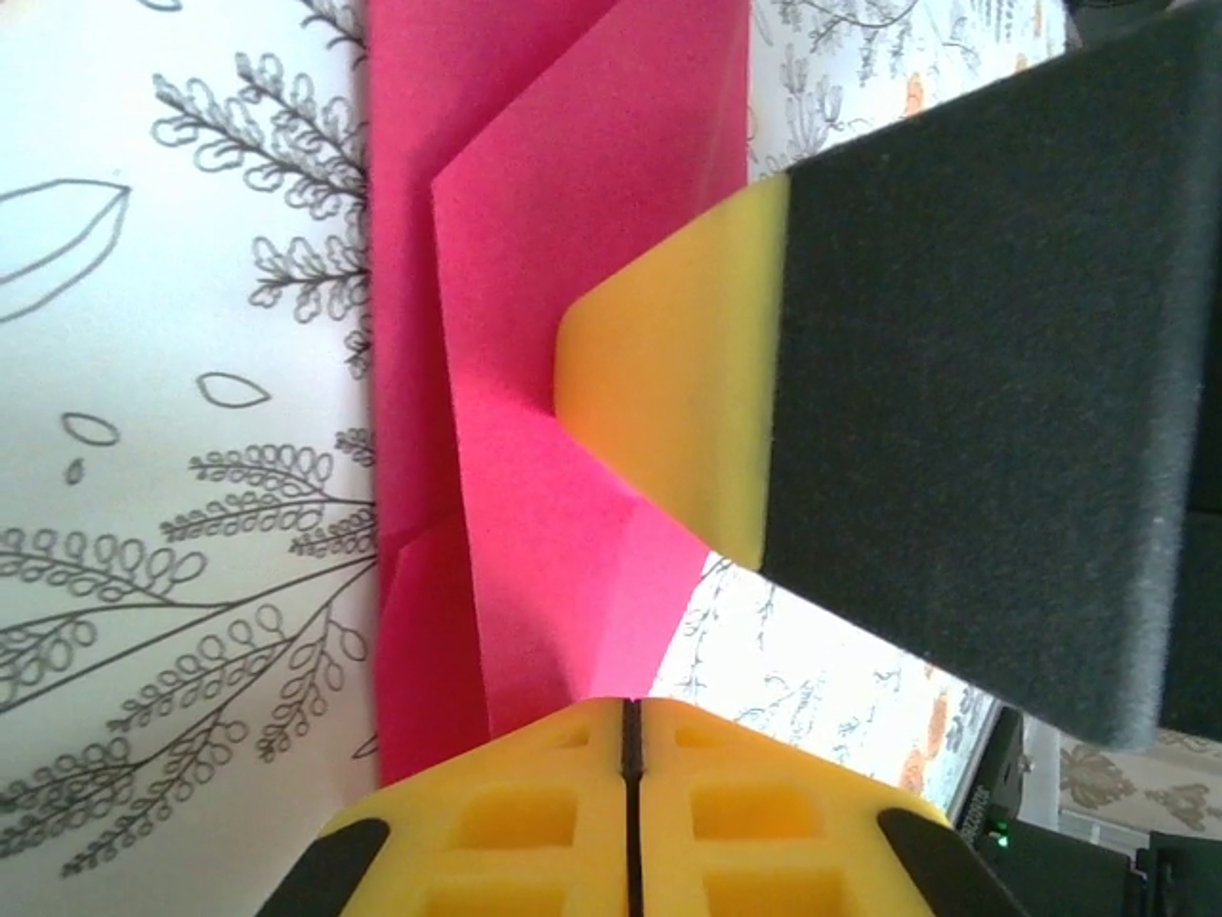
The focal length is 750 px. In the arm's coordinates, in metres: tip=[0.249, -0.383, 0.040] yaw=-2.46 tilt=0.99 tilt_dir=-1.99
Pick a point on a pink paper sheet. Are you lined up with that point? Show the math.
Pink paper sheet: at (625, 142)
Where the gripper would land if lowered vertically: (534, 702)
Offset right in the image ≈ 0.017 m
Offset up in the image ≈ 0.079 m
Image right, in the arm's axes = (cos(yaw), sin(yaw)) = (cos(-2.46), sin(-2.46)) = (-0.777, -0.630)
Image up, in the arm's axes = (-sin(yaw), cos(yaw)) = (0.630, -0.777)
Move = offset right × image right + offset up × image up = 0.017 × (-0.777, -0.630) + 0.079 × (0.630, -0.777) = (0.037, -0.072) m
Target = tip + move = (0.249, -0.383) + (0.037, -0.072) = (0.286, -0.455) m
Distance to move = √(0.037² + (-0.072)²) = 0.081 m
Lined up (within 0.02 m)? 0.081 ≥ 0.02, so no
